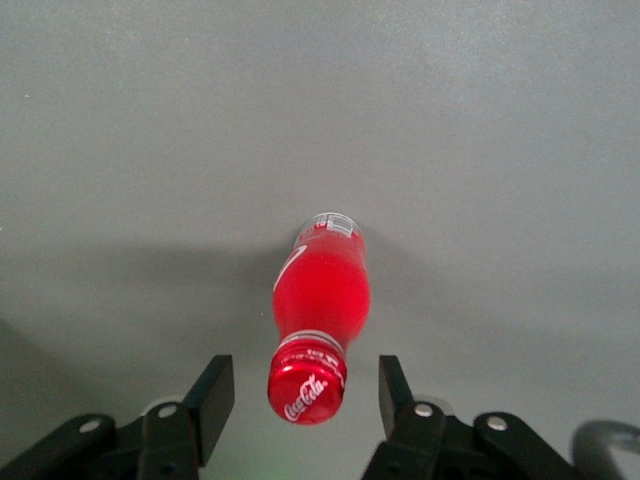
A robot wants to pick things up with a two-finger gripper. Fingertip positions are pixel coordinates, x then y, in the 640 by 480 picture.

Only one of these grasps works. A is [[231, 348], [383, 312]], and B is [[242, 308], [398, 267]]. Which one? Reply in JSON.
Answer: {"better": "A", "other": "slips"}

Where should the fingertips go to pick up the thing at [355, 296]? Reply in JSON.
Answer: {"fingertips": [[253, 321], [370, 329]]}

